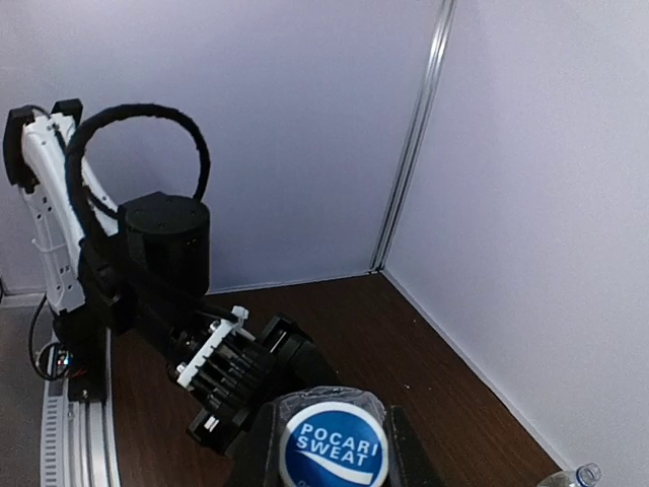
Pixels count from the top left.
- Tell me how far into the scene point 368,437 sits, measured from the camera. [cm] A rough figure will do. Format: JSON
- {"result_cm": 7}
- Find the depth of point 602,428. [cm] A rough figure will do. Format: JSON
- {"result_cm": 42}
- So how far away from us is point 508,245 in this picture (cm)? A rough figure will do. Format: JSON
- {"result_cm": 64}
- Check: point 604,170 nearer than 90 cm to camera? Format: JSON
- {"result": true}
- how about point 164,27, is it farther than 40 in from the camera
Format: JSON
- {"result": false}
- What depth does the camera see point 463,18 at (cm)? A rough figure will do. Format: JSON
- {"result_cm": 67}
